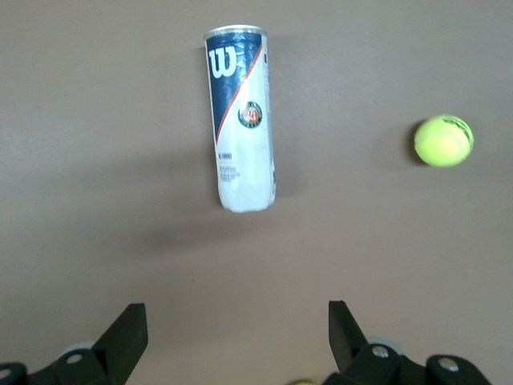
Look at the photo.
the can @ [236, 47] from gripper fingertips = 10.9 inches.
